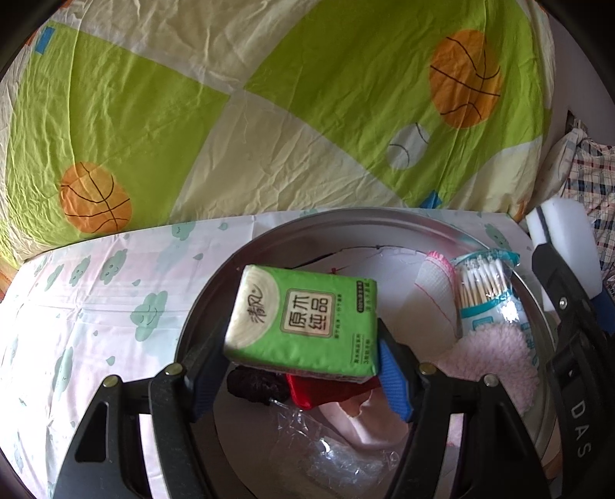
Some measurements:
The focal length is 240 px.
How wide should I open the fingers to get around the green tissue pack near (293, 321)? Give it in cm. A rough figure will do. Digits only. 6
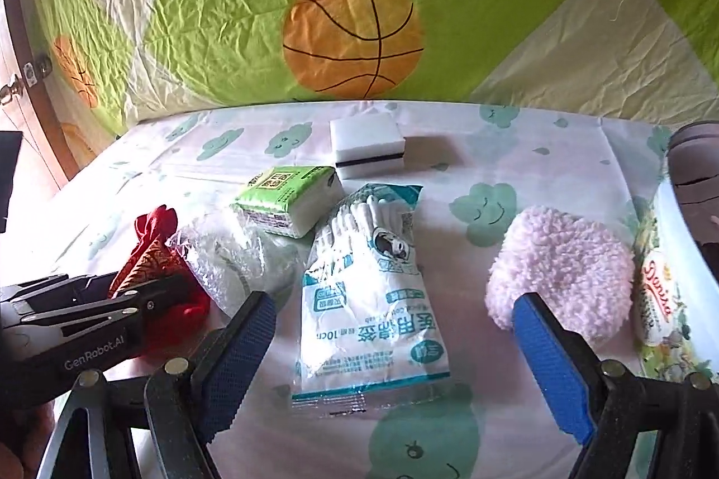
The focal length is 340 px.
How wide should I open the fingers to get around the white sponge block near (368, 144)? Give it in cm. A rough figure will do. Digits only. 5
